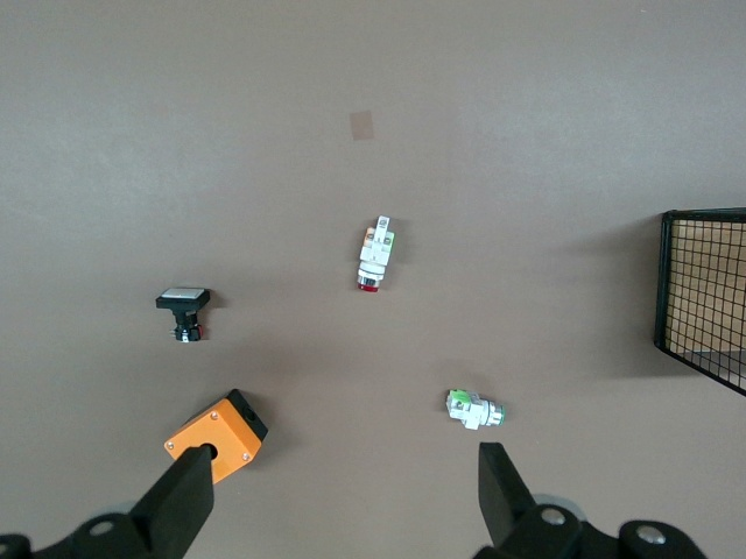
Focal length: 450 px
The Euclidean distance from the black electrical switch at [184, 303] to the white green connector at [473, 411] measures 34 centimeters.
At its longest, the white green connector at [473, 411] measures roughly 7 centimeters.
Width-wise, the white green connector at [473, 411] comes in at 4 centimeters.
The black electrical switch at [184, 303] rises 4 centimeters from the table.
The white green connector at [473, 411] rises 4 centimeters from the table.
